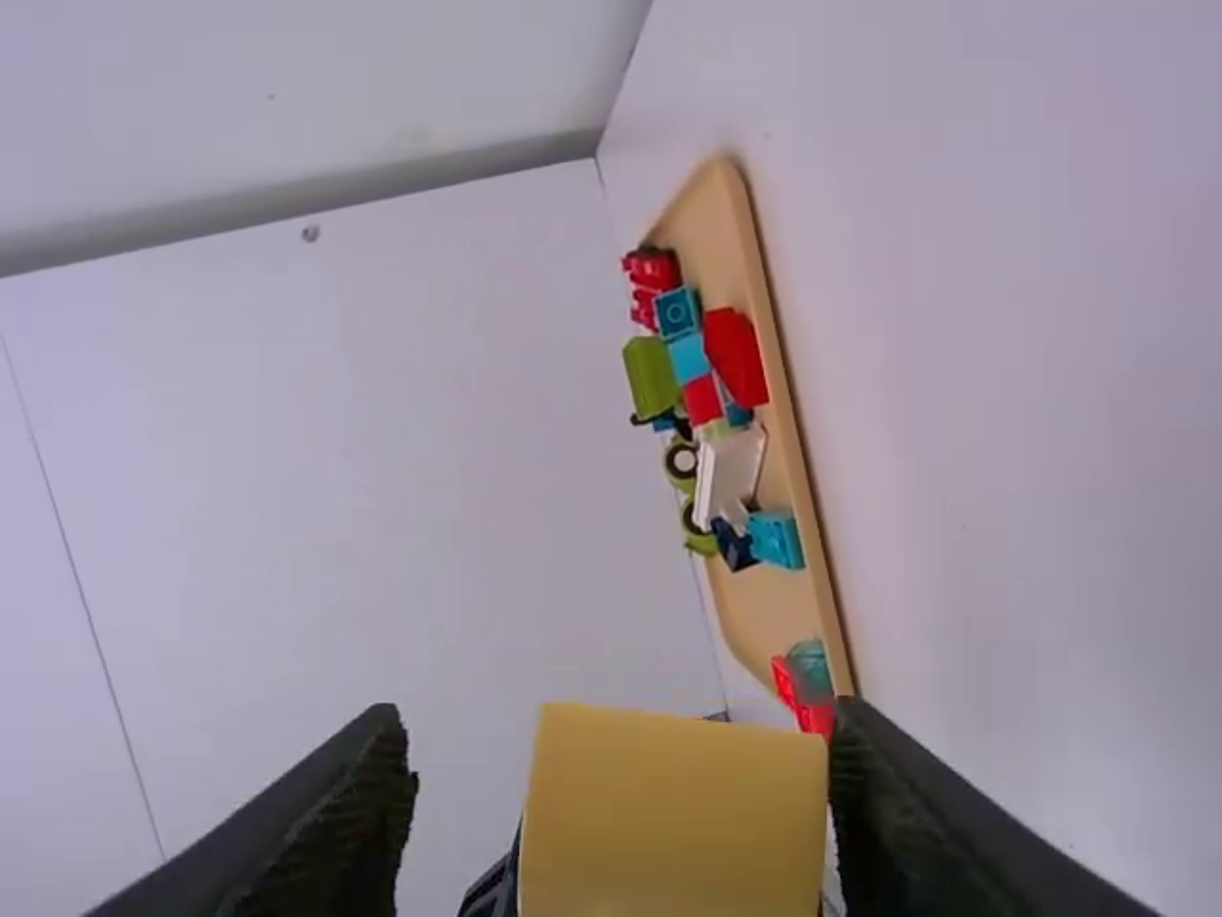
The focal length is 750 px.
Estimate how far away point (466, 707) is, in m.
0.79
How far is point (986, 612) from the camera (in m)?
0.30
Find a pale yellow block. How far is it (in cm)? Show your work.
Location: (659, 816)
Edge pixels: (526, 809), (823, 820)
Apparent size = √((823 − 526)² + (820 − 809)²) = 297 px
Actual size ≈ 3.3 cm
Depth = focal length × actual size / apparent size = 750 × 3.3 / 297 = 8.3 cm
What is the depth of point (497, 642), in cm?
79.3
